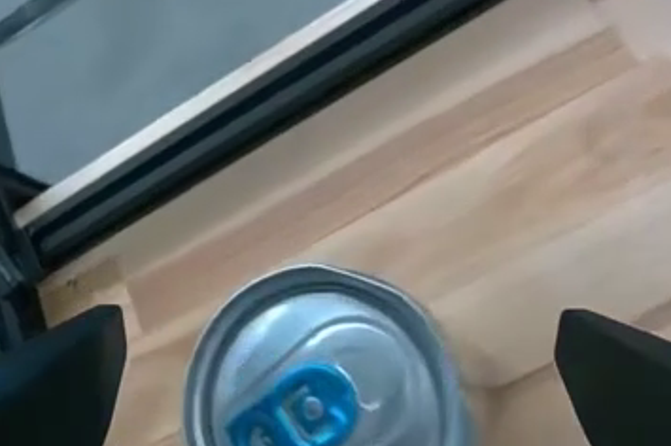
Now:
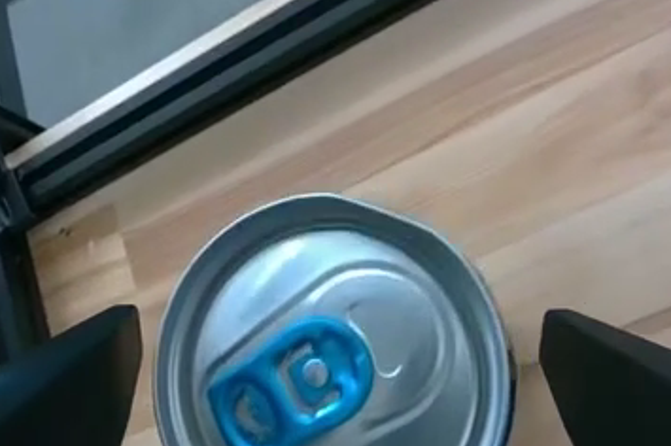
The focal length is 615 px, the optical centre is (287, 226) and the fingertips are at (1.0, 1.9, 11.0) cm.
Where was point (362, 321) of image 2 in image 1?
[347, 365]
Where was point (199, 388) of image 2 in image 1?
[218, 422]
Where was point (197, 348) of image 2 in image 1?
[216, 391]
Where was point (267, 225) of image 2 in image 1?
[267, 290]
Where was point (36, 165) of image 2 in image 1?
[44, 222]
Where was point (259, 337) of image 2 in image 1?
[266, 381]
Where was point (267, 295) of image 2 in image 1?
[271, 347]
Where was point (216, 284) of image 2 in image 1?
[229, 338]
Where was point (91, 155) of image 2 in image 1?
[95, 212]
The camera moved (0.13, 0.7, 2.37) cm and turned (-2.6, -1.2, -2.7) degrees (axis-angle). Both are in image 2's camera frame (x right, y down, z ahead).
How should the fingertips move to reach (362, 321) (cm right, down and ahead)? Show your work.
Same point in image 1: (347, 365)
Lens distortion: small
With the camera's turn undone = (347, 365) rotated by (2.6, 1.2, 2.7) degrees = (353, 339)
Disparity in y = 339 - 321 = 18 px
Pixels from centre = 339 - 226 = 113 px
Depth = (focal length × move down - pixels from centre × move ahead) / disparity = (615 × 0.7 - 113 × 2.37) / 18 = (430.5 - 267.81) / 18 = 162.69 / 18 = 9.0 cm
Right of the camera = (x - centre x) × depth / focal length = (362 - 287) × 9.0 / 615 = 1.1 cm
Down from the camera = (y - centre y) × depth / focal length = (321 - 226) × 9.0 / 615 = 1.4 cm
From the fingertips = (right, down, depth) - fingertips = (1.1, 1.4, 9.0) - (1.0, 1.9, 11.0) = (0.1, -0.5, -2.0) cm
Between the fingers? maybe
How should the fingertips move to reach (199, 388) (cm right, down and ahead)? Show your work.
Same point in image 1: (218, 422)
Lens distortion: small
With the camera's turn undone = (218, 422) rotated by (2.6, 1.2, 2.7) degrees = (223, 388)
Disparity in x = 223 - 199 = 24 px
Pixels from centre = 223 - 287 = -64 px
Depth = (focal length × move right - pixels from centre × move ahead) / disparity = (615 × 0.13 - (-64) × 2.37) / 24 = (79.95 - (-151.68)) / 24 = 231.63 / 24 = 9.7 cm
Right of the camera = (x - centre x) × depth / focal length = (199 - 287) × 9.7 / 615 = -1.4 cm
Down from the camera = (y - centre y) × depth / focal length = (388 - 226) × 9.7 / 615 = 2.6 cm
From the fingertips = (right, down, depth) - fingertips = (-1.4, 2.6, 9.7) - (1.0, 1.9, 11.0) = (-2.4, 0.7, -1.3) cm
Between the fingers? maybe
